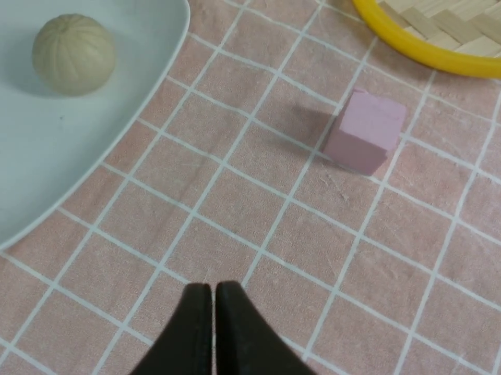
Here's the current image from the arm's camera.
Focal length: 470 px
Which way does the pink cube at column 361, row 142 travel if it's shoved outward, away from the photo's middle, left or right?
right
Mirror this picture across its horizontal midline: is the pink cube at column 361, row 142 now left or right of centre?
right
